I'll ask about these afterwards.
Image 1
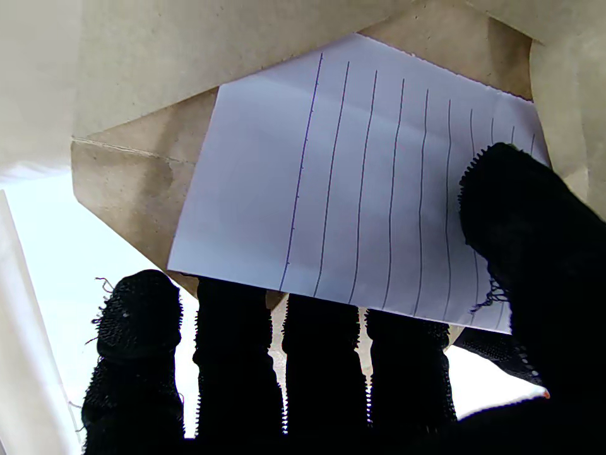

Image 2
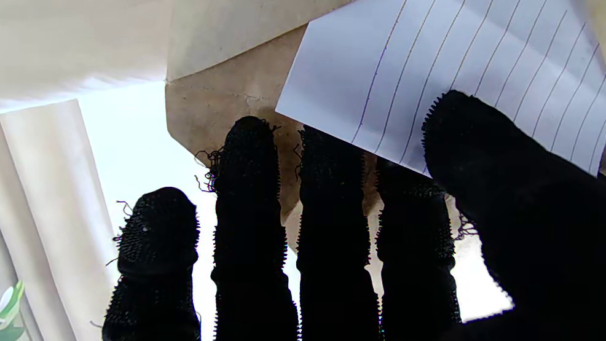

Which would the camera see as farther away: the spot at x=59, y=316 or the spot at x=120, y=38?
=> It's the spot at x=59, y=316.
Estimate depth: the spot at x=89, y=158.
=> Around 42.8 cm.
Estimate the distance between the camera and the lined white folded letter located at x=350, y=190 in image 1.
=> It's about 11.0 cm away.
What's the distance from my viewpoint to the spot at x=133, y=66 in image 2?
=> Roughly 40.3 cm.
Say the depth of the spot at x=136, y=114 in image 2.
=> Around 42.2 cm.
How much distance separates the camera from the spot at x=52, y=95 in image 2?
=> It's about 39.1 cm away.
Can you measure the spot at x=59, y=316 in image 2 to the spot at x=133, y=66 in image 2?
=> I get 34.0 cm.
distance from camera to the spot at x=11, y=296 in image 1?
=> Roughly 39.4 cm from the viewpoint.
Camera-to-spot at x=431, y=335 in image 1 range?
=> Estimated at 11.4 cm.
